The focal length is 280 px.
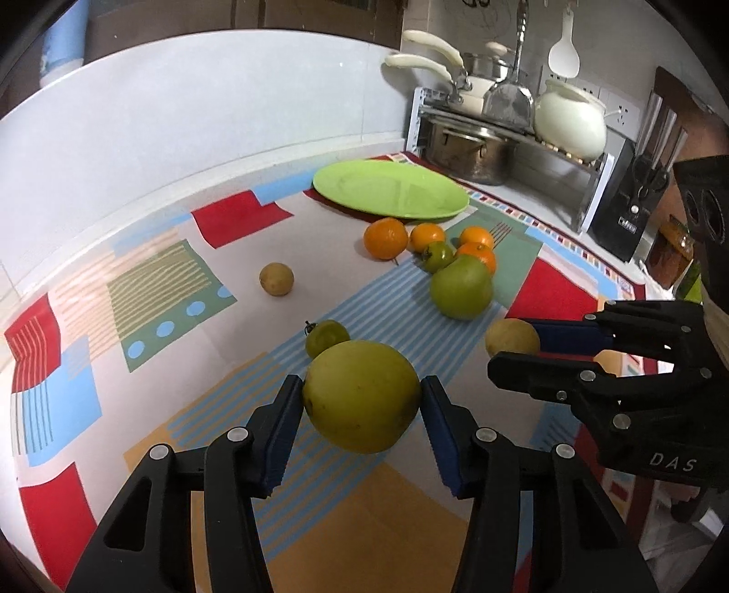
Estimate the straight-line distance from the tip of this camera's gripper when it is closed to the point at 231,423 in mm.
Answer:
82

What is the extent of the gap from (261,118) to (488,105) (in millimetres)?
394

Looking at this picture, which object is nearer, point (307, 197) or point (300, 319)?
point (300, 319)

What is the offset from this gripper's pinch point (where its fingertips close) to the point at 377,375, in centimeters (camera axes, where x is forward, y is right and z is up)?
(-2.9, 0.6, 1.0)

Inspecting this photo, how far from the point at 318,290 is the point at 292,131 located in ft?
0.922

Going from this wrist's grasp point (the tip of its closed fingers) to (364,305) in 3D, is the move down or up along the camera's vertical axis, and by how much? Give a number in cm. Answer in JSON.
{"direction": "up", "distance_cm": 3.8}

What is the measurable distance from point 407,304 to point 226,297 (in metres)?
0.148

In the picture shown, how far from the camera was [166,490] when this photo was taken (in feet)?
0.157

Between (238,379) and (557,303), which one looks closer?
(238,379)

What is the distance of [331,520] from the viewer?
0.109 meters

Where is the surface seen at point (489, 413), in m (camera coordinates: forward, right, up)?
(0.156, 0.081, -0.066)

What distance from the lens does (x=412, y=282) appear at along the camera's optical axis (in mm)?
242

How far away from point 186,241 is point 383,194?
26.4 centimetres

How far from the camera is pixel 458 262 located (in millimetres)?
193

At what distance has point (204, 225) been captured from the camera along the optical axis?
0.276 meters

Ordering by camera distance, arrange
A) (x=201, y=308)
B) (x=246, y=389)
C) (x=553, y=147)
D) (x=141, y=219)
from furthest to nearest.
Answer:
(x=553, y=147) → (x=141, y=219) → (x=201, y=308) → (x=246, y=389)

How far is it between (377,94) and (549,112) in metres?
0.315

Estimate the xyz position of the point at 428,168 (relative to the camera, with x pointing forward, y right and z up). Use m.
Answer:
(0.488, 0.133, 0.277)

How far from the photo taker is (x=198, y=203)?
283 mm

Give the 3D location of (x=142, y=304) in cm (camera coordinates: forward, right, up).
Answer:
(19.8, -19.9, 0.5)

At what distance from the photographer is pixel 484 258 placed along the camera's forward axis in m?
0.228

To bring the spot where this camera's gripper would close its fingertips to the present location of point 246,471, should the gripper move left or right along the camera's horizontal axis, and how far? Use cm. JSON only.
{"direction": "left", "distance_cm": 3.2}

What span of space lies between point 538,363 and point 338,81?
46.5 centimetres

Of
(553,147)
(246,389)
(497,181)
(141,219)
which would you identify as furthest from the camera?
(497,181)

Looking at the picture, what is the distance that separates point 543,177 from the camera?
0.526 m

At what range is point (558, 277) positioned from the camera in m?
0.274

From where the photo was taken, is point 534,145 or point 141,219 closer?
point 141,219
